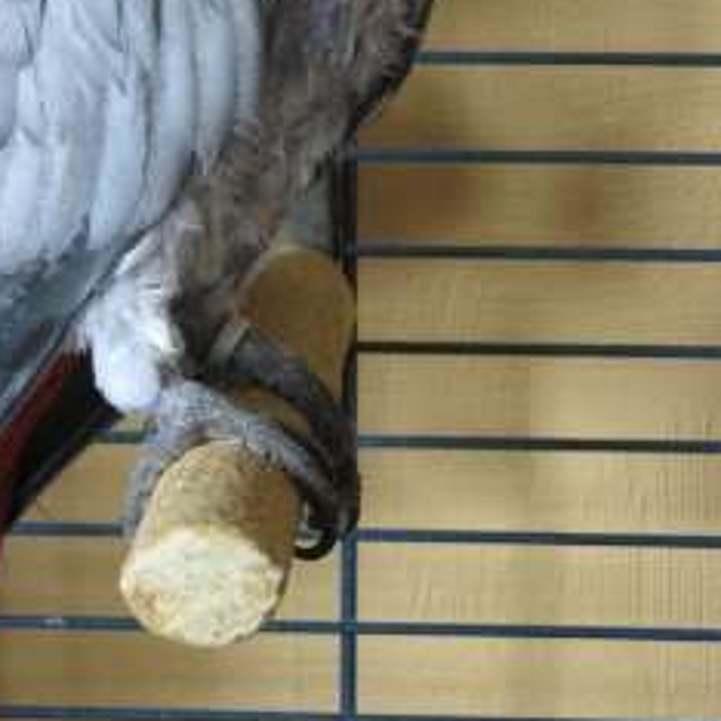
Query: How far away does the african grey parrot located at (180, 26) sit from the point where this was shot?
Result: 0.707 m
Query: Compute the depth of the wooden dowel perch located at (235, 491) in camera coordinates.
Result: 0.680 m
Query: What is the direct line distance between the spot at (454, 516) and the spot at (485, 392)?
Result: 0.039 m
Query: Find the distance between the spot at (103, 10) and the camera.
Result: 0.710 m
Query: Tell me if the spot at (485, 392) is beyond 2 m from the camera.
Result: no
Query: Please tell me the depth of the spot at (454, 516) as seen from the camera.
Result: 0.917 m
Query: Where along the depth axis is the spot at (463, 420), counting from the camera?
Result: 0.911 m
